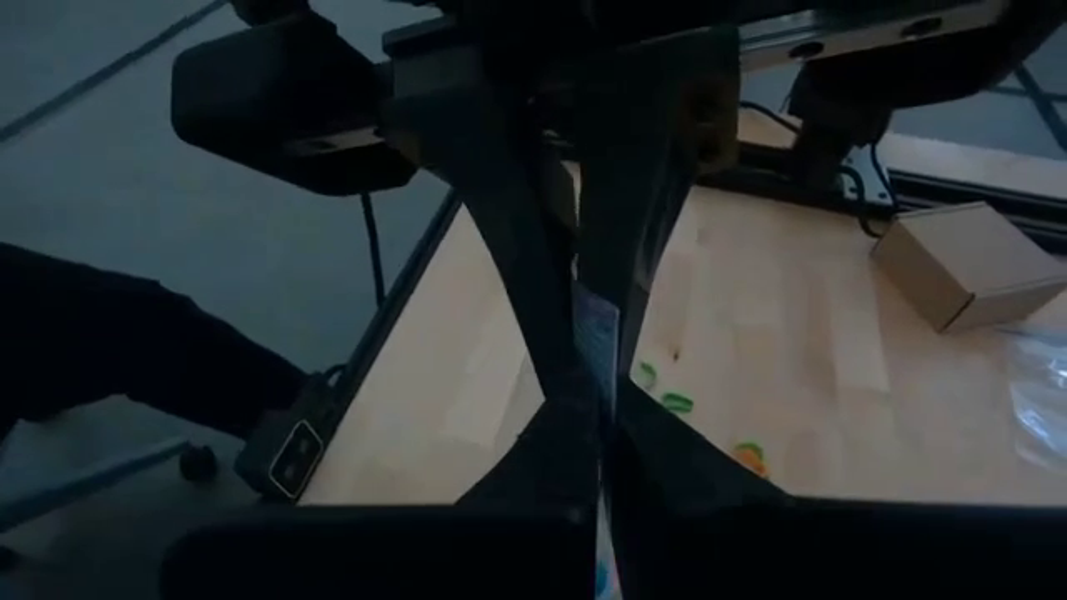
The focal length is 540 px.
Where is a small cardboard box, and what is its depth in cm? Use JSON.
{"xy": [969, 269], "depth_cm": 46.8}
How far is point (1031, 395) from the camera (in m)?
0.446
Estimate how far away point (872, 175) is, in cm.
59.0
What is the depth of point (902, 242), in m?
0.505
